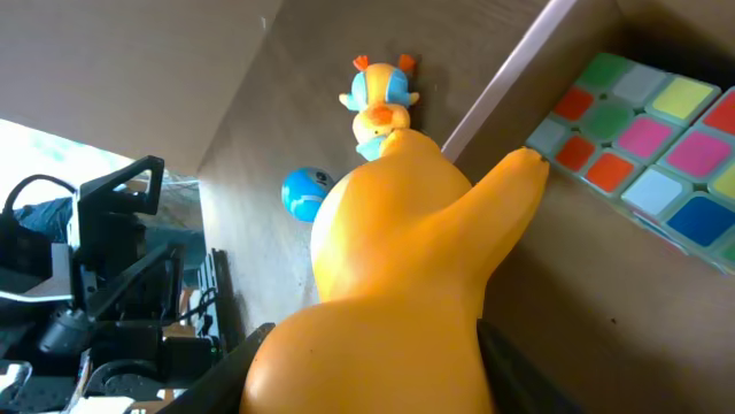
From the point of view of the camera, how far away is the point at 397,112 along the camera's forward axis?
0.34m

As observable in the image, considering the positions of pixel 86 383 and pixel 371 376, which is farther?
pixel 86 383

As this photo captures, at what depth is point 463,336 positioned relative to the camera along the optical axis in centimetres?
8.1

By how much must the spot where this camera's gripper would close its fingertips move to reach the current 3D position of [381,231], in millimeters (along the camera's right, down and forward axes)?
(5, -28, 11)

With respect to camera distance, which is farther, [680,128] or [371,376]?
[680,128]

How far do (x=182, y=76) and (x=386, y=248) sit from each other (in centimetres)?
84.7

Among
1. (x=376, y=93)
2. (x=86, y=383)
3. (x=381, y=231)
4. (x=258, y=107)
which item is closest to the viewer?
(x=381, y=231)

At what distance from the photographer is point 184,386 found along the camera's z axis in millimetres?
440

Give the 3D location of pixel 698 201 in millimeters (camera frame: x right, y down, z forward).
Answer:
(128, -2, 141)

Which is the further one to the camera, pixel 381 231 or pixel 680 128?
pixel 680 128

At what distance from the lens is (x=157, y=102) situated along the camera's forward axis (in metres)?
0.81

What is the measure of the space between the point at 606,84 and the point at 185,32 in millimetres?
798

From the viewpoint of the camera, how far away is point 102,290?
0.28 metres

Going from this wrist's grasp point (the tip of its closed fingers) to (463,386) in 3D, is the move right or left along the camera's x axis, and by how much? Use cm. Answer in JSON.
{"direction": "right", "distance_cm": 2.0}

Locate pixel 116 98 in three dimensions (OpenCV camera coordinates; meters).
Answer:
(-0.518, -0.225, 0.772)

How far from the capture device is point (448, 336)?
0.08 m

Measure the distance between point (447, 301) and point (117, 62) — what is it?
0.88 metres

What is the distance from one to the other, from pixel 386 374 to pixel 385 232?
4.3 cm

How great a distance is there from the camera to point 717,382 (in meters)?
0.17

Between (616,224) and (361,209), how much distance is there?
173 mm

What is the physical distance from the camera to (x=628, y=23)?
176mm

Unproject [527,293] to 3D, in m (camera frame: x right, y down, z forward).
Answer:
(0.104, 0.056, 0.237)

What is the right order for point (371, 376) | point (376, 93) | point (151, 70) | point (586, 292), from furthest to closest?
point (151, 70)
point (376, 93)
point (586, 292)
point (371, 376)

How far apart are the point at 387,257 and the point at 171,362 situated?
444mm

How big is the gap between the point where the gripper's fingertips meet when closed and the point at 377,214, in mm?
36

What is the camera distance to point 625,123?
16.8 centimetres

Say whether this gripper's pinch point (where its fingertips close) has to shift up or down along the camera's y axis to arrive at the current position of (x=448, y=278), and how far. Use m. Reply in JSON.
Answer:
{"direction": "up", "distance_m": 0.017}
